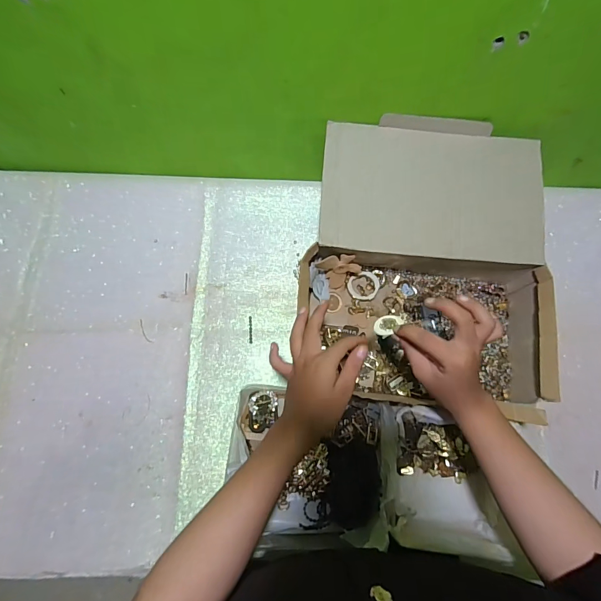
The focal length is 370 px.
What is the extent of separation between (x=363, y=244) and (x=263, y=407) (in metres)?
0.256

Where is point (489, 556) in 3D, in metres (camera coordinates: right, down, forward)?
(0.224, 0.301, 0.425)

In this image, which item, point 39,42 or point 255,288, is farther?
point 255,288

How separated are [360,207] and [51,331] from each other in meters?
0.498

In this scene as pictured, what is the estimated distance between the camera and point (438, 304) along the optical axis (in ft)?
1.183

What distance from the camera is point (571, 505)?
338 mm

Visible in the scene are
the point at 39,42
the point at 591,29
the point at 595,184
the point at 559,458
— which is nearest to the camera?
the point at 591,29

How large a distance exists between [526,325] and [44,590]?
1.431 m

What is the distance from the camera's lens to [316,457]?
475 mm

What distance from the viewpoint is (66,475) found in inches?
20.28

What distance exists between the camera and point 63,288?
0.592 meters

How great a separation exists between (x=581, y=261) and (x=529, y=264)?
180mm

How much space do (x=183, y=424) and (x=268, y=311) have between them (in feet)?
0.674

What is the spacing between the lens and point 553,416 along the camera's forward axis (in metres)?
0.540

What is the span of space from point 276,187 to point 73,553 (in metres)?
0.600

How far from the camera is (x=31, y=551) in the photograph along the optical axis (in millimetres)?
482

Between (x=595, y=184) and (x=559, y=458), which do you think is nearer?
(x=559, y=458)

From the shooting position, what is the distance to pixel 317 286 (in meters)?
0.564

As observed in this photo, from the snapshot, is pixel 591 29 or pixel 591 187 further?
pixel 591 187

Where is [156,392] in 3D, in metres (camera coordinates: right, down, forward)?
(-0.212, 0.136, 0.553)

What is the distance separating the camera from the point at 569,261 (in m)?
0.592

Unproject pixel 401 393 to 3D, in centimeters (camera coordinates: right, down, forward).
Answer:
(14.7, 13.4, 52.7)

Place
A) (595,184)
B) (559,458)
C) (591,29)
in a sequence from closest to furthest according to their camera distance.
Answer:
(591,29), (559,458), (595,184)
